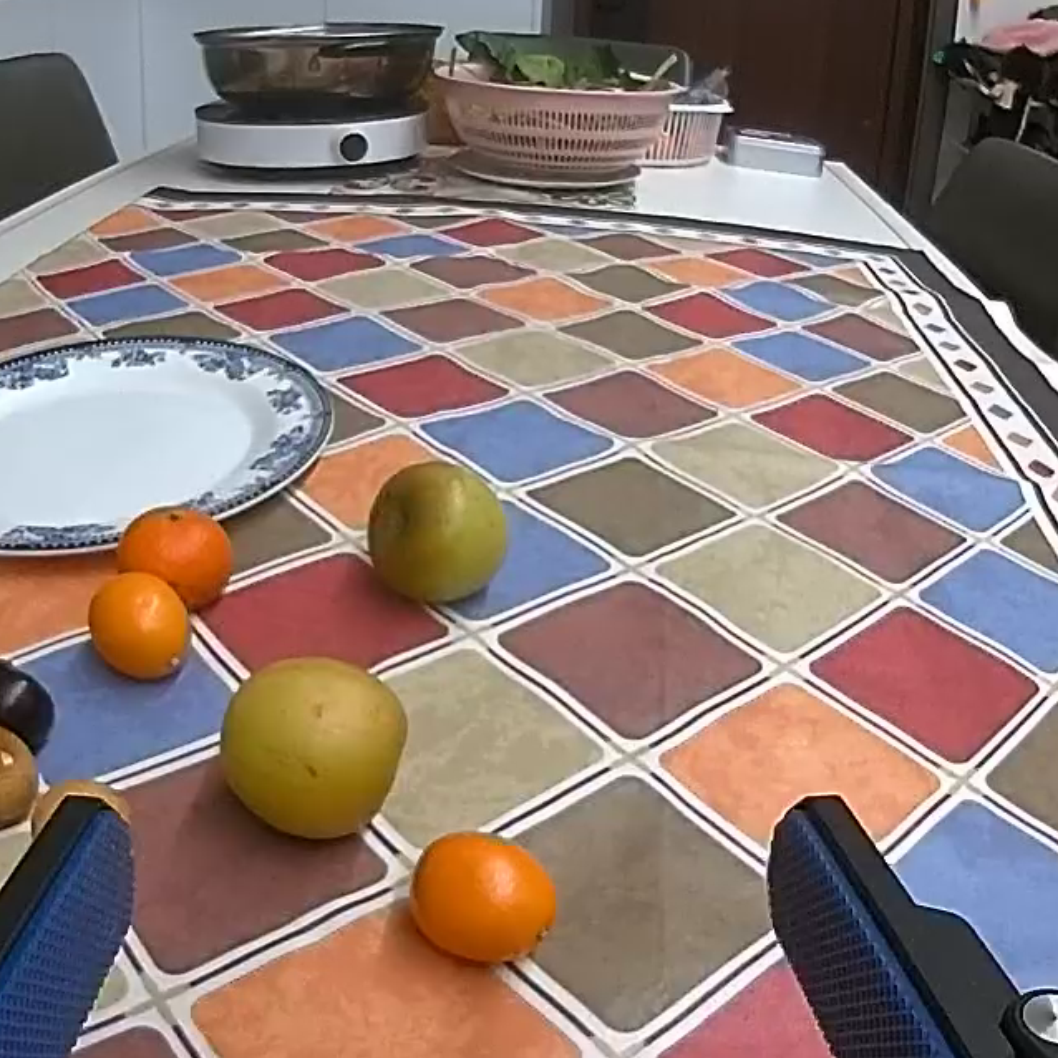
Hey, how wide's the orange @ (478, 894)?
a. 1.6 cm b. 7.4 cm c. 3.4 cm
c. 3.4 cm
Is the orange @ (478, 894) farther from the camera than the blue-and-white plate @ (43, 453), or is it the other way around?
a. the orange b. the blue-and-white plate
b. the blue-and-white plate
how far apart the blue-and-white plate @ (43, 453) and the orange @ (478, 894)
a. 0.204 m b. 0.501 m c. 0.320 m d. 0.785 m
c. 0.320 m
